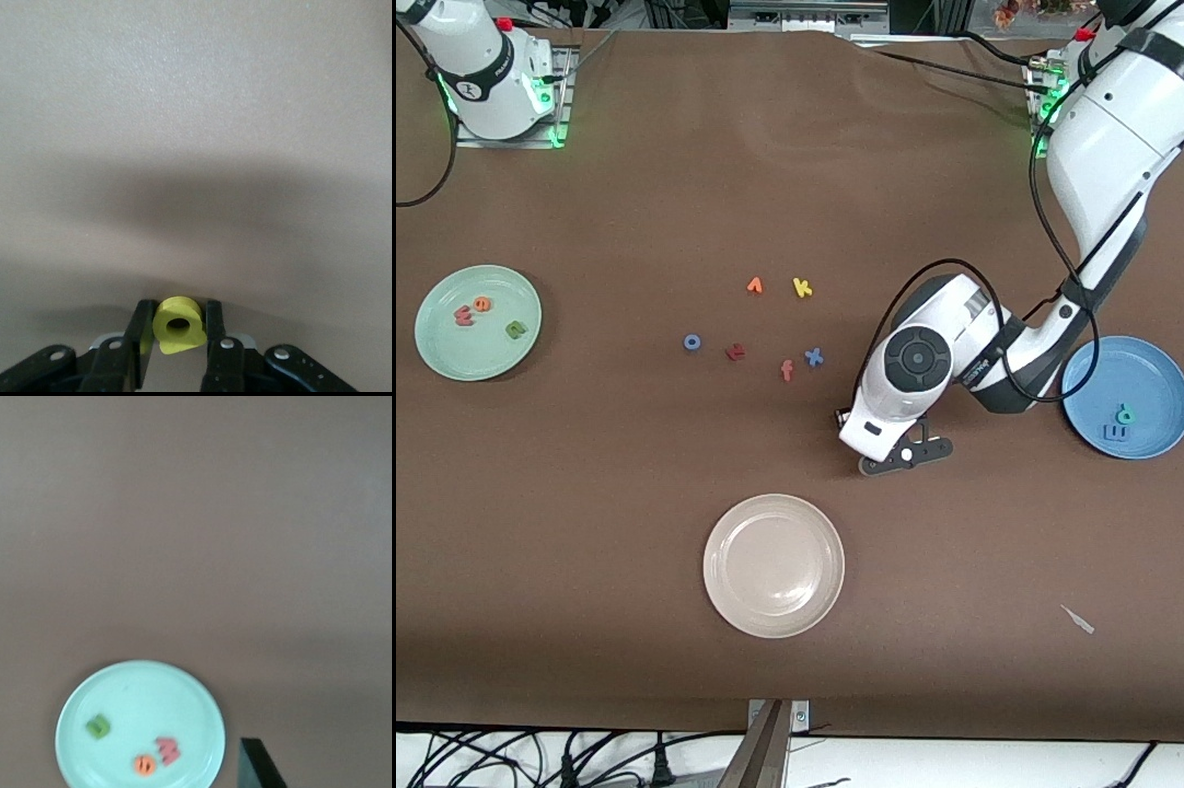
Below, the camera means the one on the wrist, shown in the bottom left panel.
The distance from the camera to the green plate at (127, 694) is 51.8 cm.
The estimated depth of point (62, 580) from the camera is 49.9 cm.
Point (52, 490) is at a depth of 48.5 cm.
